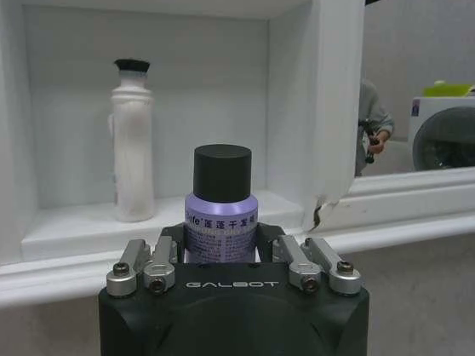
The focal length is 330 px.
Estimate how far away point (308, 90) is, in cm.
31.8
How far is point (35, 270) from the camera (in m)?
0.260
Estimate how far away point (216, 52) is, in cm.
38.3
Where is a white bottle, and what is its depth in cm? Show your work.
Position in the image: (133, 146)
Endpoints: (130, 59), (132, 221)
Size in the image = sqrt((132 - 130)**2 + (221 - 59)**2) = 162 px
True size ~ 14.5 cm
Distance from the camera = focal length * true size / size in the image = 330 * 14.5 / 162 = 29.5 cm
